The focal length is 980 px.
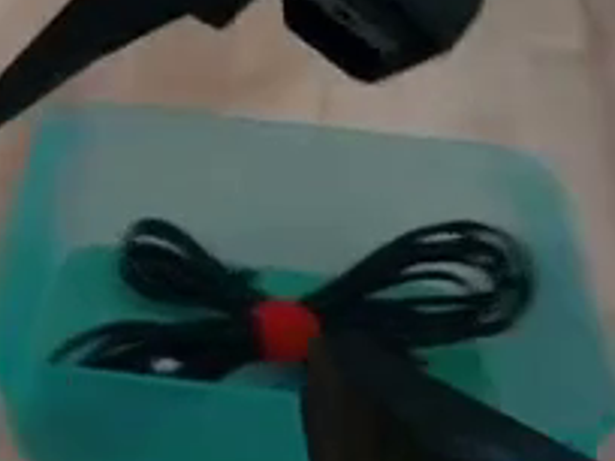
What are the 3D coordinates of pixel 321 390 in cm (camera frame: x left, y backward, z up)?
(-0.1, -10.5, -1.7)

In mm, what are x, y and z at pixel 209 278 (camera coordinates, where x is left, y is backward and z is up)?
(38, -368, -18)

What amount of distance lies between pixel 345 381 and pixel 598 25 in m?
0.528

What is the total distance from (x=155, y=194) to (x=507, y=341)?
0.141m

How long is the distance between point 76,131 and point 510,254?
0.162m

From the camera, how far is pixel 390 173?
1.248ft

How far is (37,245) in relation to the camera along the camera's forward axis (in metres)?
0.347

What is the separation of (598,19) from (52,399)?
1.378ft

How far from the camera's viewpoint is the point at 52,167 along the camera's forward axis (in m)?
0.350

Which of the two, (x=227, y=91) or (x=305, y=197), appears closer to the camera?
(x=305, y=197)

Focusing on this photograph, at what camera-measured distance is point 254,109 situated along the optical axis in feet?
1.580

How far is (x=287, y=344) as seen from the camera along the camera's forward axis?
338 mm

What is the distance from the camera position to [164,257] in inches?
14.74

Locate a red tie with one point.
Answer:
(269,308)

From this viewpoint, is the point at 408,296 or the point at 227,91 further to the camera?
the point at 227,91

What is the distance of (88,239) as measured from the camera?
389mm

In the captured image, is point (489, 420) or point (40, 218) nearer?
point (489, 420)

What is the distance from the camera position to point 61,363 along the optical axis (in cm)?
30.4
